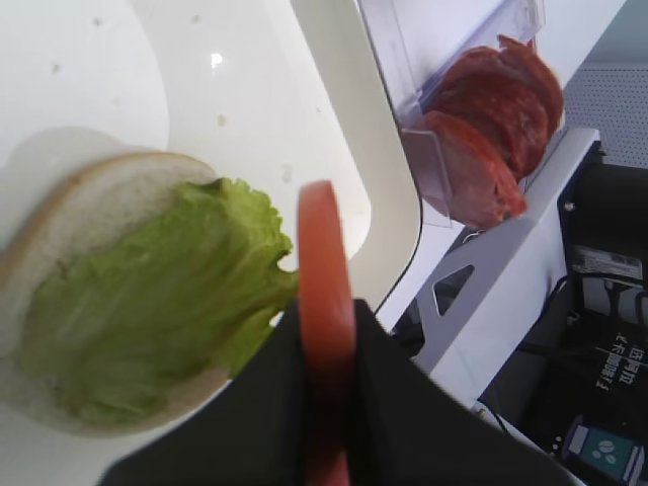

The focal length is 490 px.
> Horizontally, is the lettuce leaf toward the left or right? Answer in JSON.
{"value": "left"}
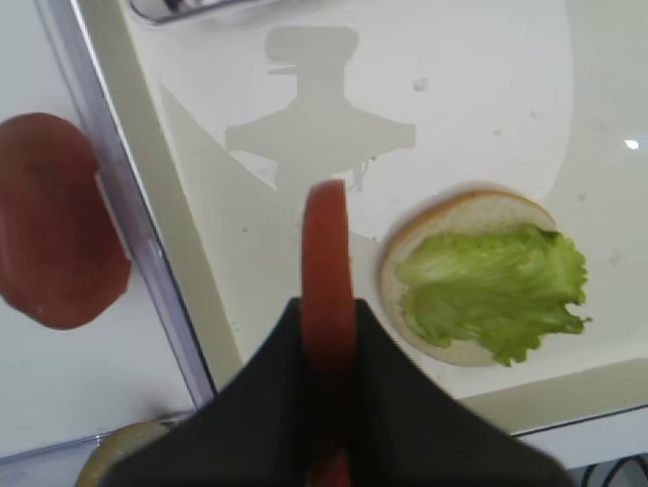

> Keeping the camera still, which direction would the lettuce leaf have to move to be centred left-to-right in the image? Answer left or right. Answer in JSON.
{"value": "left"}
